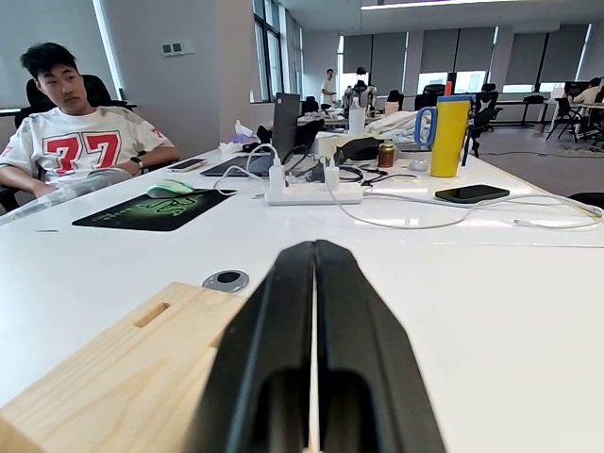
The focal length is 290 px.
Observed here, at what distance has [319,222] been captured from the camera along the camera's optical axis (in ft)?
1.780

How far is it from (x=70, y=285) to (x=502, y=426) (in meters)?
0.477

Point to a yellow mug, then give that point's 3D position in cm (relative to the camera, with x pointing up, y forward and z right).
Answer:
(451, 136), at (26.5, 74.1, 37.0)

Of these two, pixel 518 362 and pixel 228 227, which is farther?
pixel 228 227

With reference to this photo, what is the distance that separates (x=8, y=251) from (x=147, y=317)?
1.347 feet

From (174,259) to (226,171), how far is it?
23.56 inches

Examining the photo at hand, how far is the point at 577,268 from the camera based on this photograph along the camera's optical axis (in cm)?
35.7

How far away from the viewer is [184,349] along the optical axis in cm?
23.0

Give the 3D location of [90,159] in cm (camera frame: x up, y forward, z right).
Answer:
(35.8, 128.3, -97.5)

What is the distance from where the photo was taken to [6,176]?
1154 millimetres

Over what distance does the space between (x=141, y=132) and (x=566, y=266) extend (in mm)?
1683

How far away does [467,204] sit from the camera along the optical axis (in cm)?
58.8

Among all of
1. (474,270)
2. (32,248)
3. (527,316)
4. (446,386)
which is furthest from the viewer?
(32,248)

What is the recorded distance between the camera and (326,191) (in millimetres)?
641

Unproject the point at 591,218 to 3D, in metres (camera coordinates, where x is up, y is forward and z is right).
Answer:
(0.035, 0.490, 0.489)

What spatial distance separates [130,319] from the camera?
0.266 metres

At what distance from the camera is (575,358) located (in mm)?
234

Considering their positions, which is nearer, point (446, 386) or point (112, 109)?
point (446, 386)
